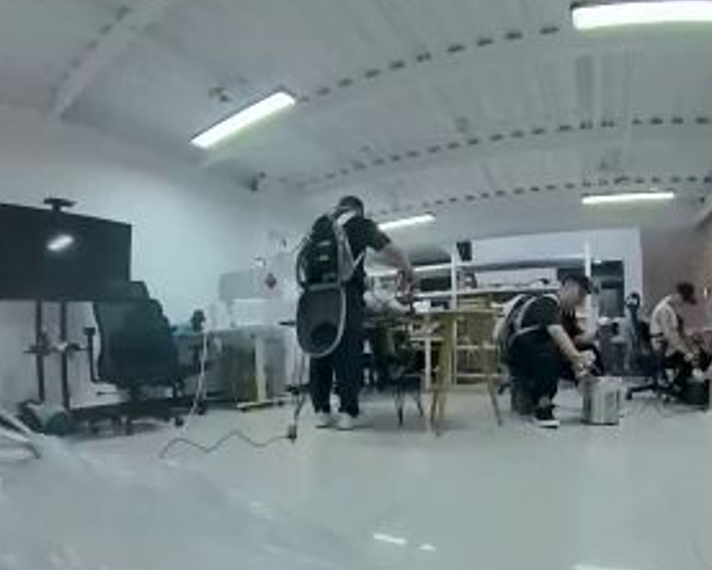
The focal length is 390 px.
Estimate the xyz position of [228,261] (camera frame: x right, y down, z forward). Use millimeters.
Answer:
(-1545, -314, 4852)

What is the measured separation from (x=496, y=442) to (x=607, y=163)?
4.239 metres

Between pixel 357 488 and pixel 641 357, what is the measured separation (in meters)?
3.522

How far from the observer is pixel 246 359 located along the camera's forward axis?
4.188 m

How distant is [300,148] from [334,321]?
3116mm

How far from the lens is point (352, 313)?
7.845 ft

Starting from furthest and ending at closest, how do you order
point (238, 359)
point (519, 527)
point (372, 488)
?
point (238, 359) > point (372, 488) > point (519, 527)

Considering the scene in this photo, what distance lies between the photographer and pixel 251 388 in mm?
3675

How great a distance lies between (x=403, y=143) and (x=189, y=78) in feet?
7.691

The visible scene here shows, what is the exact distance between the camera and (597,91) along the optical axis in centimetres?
325.7

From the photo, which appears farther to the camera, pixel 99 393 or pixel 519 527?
pixel 99 393

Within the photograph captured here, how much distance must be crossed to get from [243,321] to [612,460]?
3133 mm

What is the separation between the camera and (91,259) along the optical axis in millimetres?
3063

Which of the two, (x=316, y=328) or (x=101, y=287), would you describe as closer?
(x=316, y=328)

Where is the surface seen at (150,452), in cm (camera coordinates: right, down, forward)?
(-109.8, 80.4, 181.6)

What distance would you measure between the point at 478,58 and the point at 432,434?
2.898 m

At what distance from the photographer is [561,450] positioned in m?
1.506

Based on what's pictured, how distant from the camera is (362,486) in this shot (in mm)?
1204

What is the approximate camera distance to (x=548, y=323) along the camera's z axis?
250.8 centimetres

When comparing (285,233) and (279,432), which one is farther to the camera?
(285,233)

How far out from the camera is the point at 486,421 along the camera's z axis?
2395mm

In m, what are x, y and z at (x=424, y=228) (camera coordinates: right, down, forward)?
(1.000, -0.865, 5.928)

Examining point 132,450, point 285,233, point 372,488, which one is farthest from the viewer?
point 285,233
